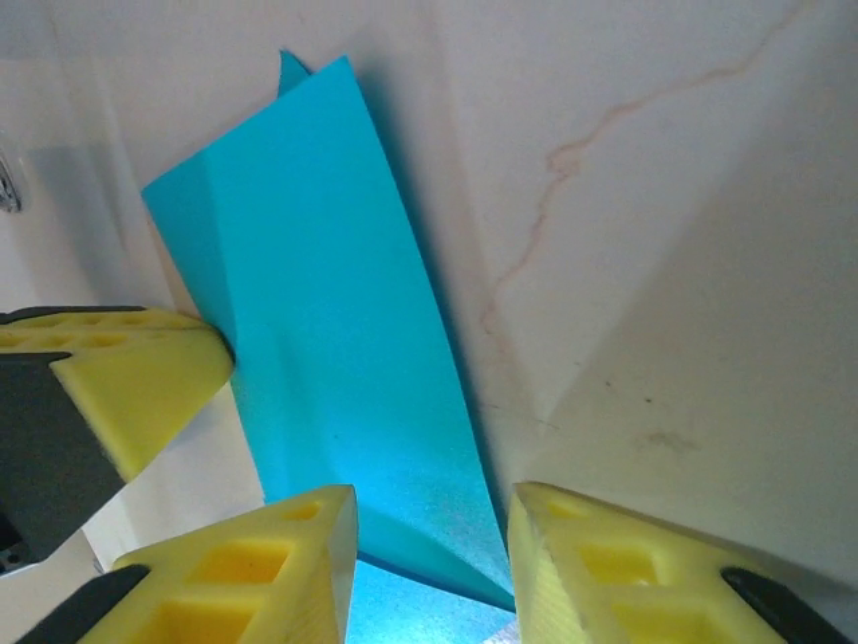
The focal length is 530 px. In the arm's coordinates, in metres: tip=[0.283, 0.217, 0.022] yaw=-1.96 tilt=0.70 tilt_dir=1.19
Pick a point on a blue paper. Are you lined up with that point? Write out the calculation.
Blue paper: pixel (282, 220)
Spot straight below the gripper: (466, 480)
Offset right in the image ≈ -0.047 m
Offset up in the image ≈ 0.042 m
Image right, in the arm's axes = (cos(yaw), sin(yaw)) = (cos(-1.96), sin(-1.96)) = (-0.379, -0.925)
Image up, in the arm's axes = (-sin(yaw), cos(yaw)) = (0.925, -0.379)
Move = offset right * image right + offset up * image up = -0.047 * (-0.379, -0.925) + 0.042 * (0.925, -0.379) = (0.057, 0.028) m
Target = tip + move = (0.283, 0.217) + (0.057, 0.028) = (0.340, 0.245) m
Distance to move = sqrt(0.057^2 + 0.028^2) = 0.064 m
Lined up (within 0.02 m)? 0.064 >= 0.02, so no
